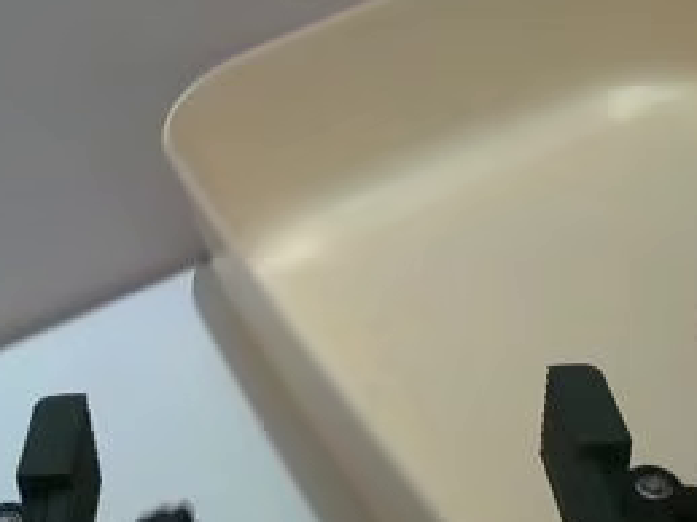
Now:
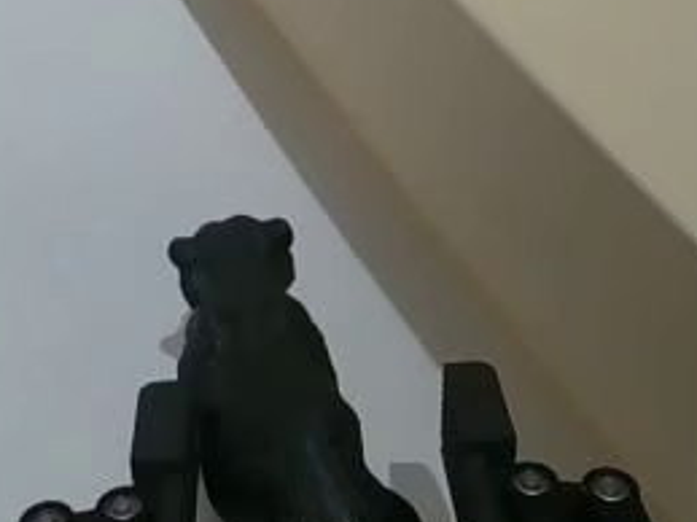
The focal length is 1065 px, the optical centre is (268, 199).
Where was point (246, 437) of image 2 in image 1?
out of view
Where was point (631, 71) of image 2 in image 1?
[527, 370]
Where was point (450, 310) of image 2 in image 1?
out of view
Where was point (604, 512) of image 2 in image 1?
on the gripper
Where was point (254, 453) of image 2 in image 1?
out of view
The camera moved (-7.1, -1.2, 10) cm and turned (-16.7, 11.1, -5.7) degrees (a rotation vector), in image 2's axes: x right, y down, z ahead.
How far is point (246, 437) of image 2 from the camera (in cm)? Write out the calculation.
Match in image 1: out of view, so can't triangulate
Estimated depth ~ 16.3 cm
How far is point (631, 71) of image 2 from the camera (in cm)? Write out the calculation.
Match in image 1: (527, 370)
Lens distortion: small
Without the rotation = (527, 370) rotated by (16.7, -11.1, 5.7) degrees = (312, 70)
Disparity in x = 312 - 631 = -319 px
Pixels from centre = 312 - 268 = 44 px
Depth = (focal length * move right - pixels from centre * move ahead) / disparity = (1065 * (-7.1) - 44 * 10) / (-319) = (-7561.5 - 440) / (-319) = -8001.5 / (-319) = 25.1 cm
